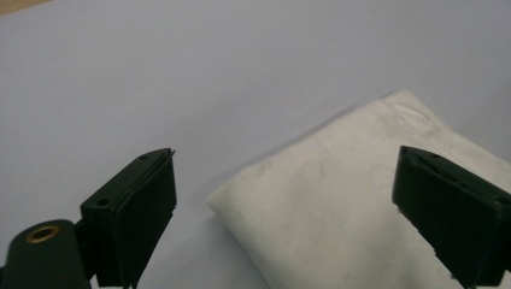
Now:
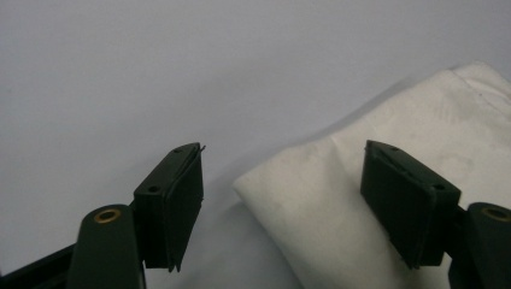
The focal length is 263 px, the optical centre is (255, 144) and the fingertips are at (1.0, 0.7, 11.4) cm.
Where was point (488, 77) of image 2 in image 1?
[411, 102]
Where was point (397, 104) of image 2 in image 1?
[341, 124]
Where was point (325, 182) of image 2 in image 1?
[279, 192]
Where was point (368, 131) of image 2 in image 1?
[319, 146]
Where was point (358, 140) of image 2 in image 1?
[310, 153]
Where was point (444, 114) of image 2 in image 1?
[376, 133]
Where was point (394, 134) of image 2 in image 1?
[339, 148]
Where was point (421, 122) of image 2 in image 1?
[359, 139]
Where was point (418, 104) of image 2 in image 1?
[357, 125]
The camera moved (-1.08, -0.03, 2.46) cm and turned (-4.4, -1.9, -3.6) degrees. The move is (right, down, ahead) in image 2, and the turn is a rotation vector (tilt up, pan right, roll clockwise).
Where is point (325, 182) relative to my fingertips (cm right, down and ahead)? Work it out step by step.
Match in image 1: (279, 192)
Lens distortion: small
Corrected for the turn = (279, 192) rotated by (4.4, 1.9, 3.6) degrees = (285, 173)
Shift in x = 285 - 325 = -40 px
Pixels from centre = 285 - 255 = 30 px
Depth = (focal length · move right - pixels from centre · move ahead) / shift = (263 · (-1.08) - 30 · 2.46) / (-40) = (-284.04 - 73.8) / (-40) = -357.84 / (-40) = 8.9 cm
Right of the camera = (x - centre x) · depth / focal length = (325 - 255) · 8.9 / 263 = 2.4 cm
Down from the camera = (y - centre y) · depth / focal length = (182 - 144) · 8.9 / 263 = 1.3 cm
From the fingertips = (right, down, depth) - fingertips = (2.4, 1.3, 8.9) - (1.0, 0.7, 11.4) = (1.4, 0.6, -2.5) cm
If I closed now, would that point be between the fingertips? yes
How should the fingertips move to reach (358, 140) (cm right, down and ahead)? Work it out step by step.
Match in image 1: (310, 153)
Lens distortion: small
Corrected for the turn = (310, 153) rotated by (4.4, 1.9, 3.6) degrees = (319, 137)
Shift in x = 319 - 358 = -39 px
Pixels from centre = 319 - 255 = 64 px
Depth = (focal length · move right - pixels from centre · move ahead) / shift = (263 · (-1.08) - 64 · 2.46) / (-39) = (-284.04 - 157.44) / (-39) = -441.48 / (-39) = 11.3 cm
Right of the camera = (x - centre x) · depth / focal length = (358 - 255) · 11.3 / 263 = 4.4 cm
Down from the camera = (y - centre y) · depth / focal length = (140 - 144) · 11.3 / 263 = -0.2 cm
From the fingertips = (right, down, depth) - fingertips = (4.4, -0.2, 11.3) - (1.0, 0.7, 11.4) = (3.4, -0.9, -0.1) cm
If I closed now, would that point be between the fingertips? maybe
